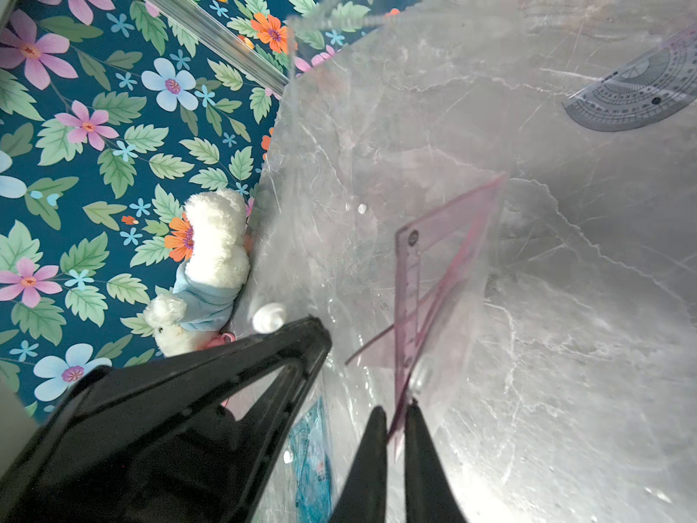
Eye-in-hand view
Operator: From where this photo was taken, how far away is the spot at x=374, y=184, in inches? Tell me briefly.
Robot: 15.2 inches from the camera.
Operator: Say the depth of the spot at x=191, y=50. (Unit: inches) Tell me briefly.
Robot: I'd say 24.7 inches.
Operator: Let me know the depth of the spot at x=521, y=293. (Unit: inches) Tell me briefly.
Robot: 8.8 inches, roughly.
Operator: dist the spot at x=191, y=50 to the spot at x=61, y=22, in inches? Tell me briefly.
Robot: Close to 7.0 inches.
Operator: Tell me the depth offset from the spot at x=690, y=333 to the spot at x=353, y=152. (Unit: inches) Tell me briefly.
Robot: 11.4 inches.
Operator: What's the straight distance from the spot at x=690, y=333 over to the spot at x=353, y=152, in inches? Tell me briefly.
Robot: approx 15.7 inches
Operator: How far into the scene is the spot at x=639, y=62, counting from the camera, in inches? Tell me briefly.
Robot: That's 7.6 inches.
